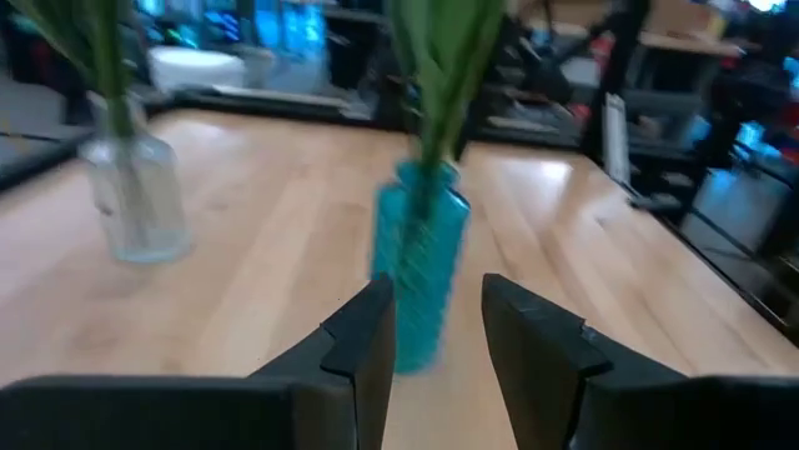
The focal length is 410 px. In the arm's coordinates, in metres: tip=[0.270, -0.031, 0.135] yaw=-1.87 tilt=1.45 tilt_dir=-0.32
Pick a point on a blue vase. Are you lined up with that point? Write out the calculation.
Blue vase: at (418, 268)
Spot straight below the gripper: below the picture
Offset right in the picture ≈ 0.004 m
Offset up in the picture ≈ 0.098 m
Picture right, in the arm's axes = (cos(yaw), sin(yaw)) = (cos(-1.87), sin(-1.87)) = (-0.295, -0.956)
Picture up, in the arm's axes = (-sin(yaw), cos(yaw)) = (0.956, -0.295)
Move = offset right × picture right + offset up × picture up = 0.004 × (-0.295, -0.956) + 0.098 × (0.956, -0.295) = (0.093, -0.033) m
Goal = tip + move = (0.270, -0.031) + (0.093, -0.033) = (0.363, -0.064) m
Distance to move = √(0.093² + (-0.033)²) = 0.099 m
Lined up (within 0.02 m)? 0.099 ≥ 0.02, so no
